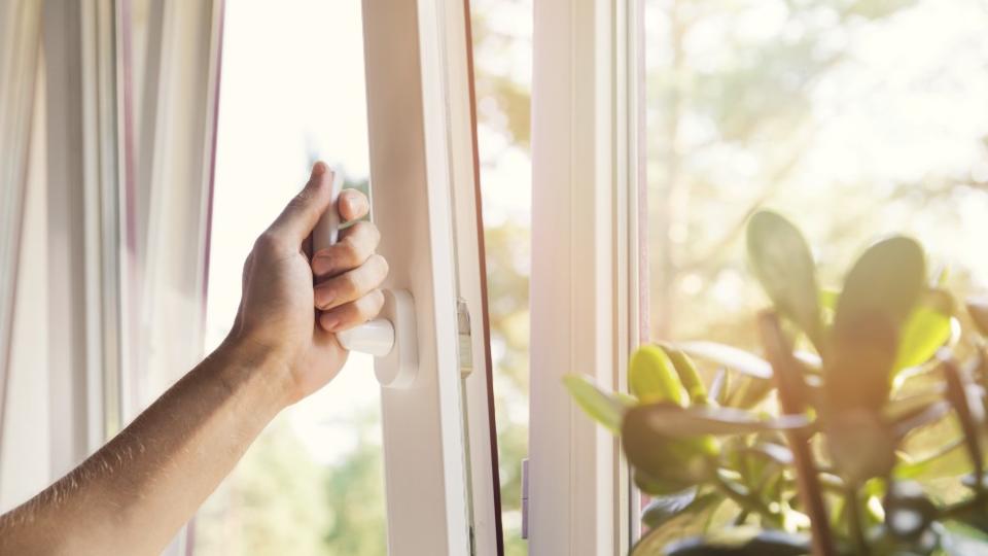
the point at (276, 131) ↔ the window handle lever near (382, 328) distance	0.307m
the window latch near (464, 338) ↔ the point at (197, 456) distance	0.178m
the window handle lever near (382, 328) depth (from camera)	0.785m
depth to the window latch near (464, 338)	0.820m
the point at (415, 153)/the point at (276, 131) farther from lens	The point at (276, 131)
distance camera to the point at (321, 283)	0.799m
